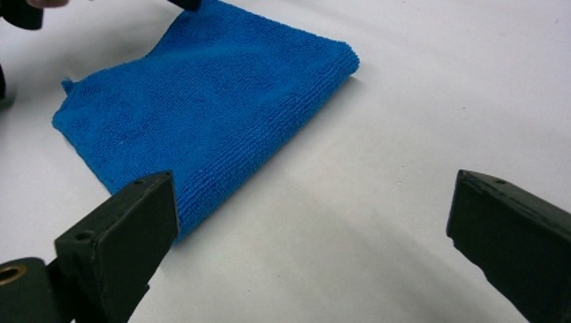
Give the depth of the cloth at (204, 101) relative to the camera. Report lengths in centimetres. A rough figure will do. Approximately 18 cm
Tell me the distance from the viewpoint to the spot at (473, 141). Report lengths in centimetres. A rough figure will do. Approximately 15 cm
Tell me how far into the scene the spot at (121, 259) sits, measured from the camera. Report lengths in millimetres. Approximately 65 mm
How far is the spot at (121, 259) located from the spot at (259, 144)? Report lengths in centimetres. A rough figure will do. Approximately 10 cm
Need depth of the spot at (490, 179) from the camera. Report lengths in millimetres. Approximately 80 mm
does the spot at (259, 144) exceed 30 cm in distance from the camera No
